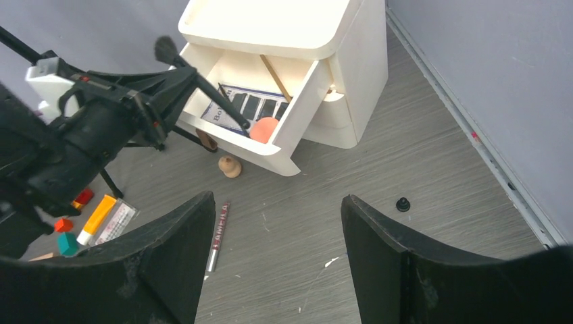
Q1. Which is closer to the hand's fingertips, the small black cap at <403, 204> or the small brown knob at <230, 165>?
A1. the small black cap

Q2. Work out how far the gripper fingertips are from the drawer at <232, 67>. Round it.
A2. It's 41 centimeters.

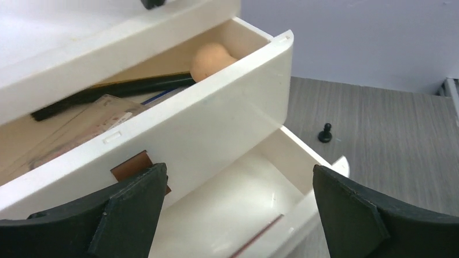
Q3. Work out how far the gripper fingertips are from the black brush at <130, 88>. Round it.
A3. It's 13 centimeters.

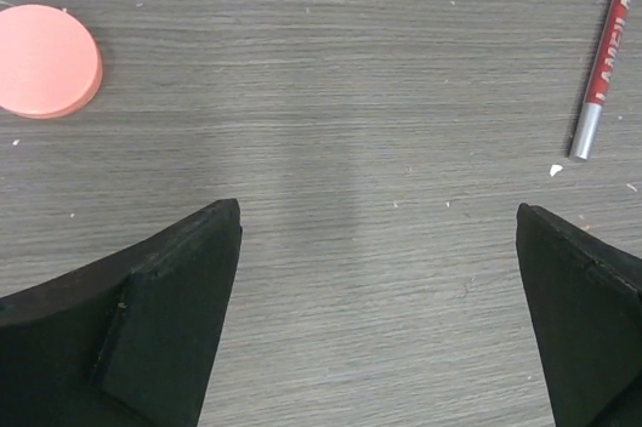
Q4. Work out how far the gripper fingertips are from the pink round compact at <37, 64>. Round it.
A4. It's 21 centimeters.

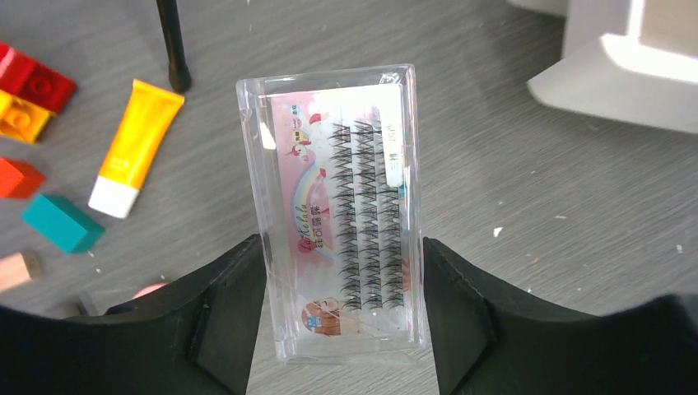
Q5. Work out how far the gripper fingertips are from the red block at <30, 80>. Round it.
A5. It's 29 centimeters.

